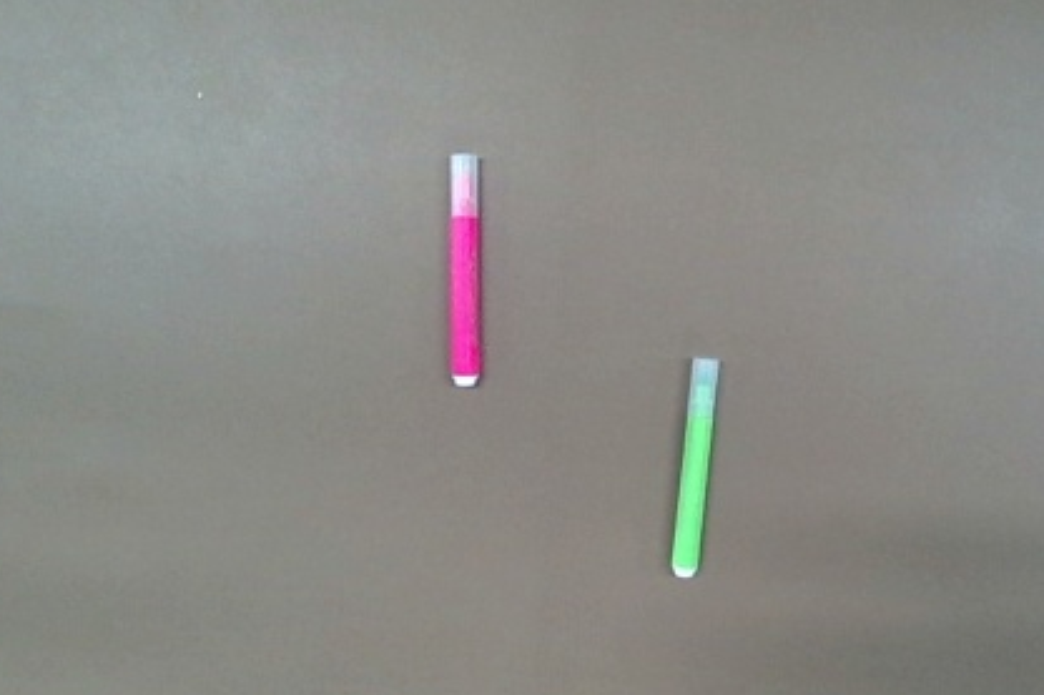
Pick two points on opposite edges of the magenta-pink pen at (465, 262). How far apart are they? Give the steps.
True span ≈ 13.3 cm
Opposite edges: (465, 154), (465, 385)
Span in pixels = 385 - 154 = 231 px
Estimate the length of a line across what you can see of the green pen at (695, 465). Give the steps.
True span ≈ 13.2 cm
Opposite edges: (684, 578), (706, 361)
Span in pixels = √((706 - 684)² + (578 - 361)²) = 218 px
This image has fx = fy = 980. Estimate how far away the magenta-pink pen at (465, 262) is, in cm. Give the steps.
Depth = focal length · true span / span in pixels = 980 · 13.3 / 231 = 56.4 cm
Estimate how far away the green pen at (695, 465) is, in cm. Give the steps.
Depth = focal length · true span / span in pixels = 980 · 13.2 / 218 = 59.3 cm
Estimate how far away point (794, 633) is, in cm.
60.0
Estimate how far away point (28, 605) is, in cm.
59.0
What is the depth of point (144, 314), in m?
0.570
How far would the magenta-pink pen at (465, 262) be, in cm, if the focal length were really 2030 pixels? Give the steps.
Depth = focal length · true span / span in pixels = 2030 · 13.3 / 231 = 116.9 cm
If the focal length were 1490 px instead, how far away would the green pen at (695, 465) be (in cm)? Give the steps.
Depth = focal length · true span / span in pixels = 1490 · 13.2 / 218 = 90.2 cm
